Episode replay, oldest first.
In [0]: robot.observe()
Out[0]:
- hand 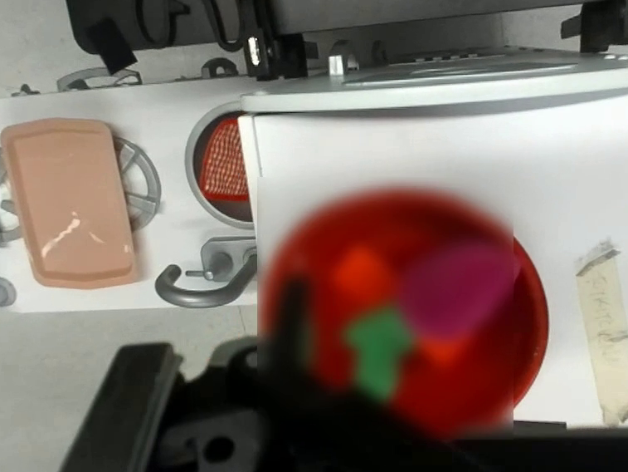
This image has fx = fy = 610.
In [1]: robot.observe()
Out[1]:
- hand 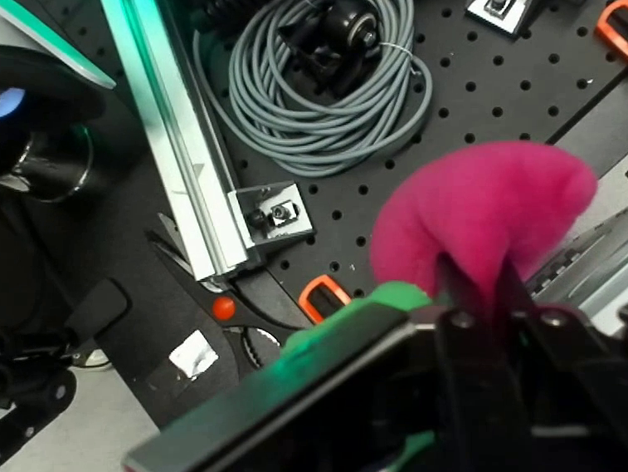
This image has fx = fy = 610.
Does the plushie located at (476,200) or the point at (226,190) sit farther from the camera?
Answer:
the point at (226,190)
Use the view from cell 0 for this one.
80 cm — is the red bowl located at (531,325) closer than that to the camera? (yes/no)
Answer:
yes
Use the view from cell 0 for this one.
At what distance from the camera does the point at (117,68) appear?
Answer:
approx. 51.1 cm
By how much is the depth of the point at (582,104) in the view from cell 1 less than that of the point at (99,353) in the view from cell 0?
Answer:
112.2 cm
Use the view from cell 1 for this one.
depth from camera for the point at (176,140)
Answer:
approx. 42.3 cm
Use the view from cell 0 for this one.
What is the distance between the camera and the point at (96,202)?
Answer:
approx. 82.1 cm
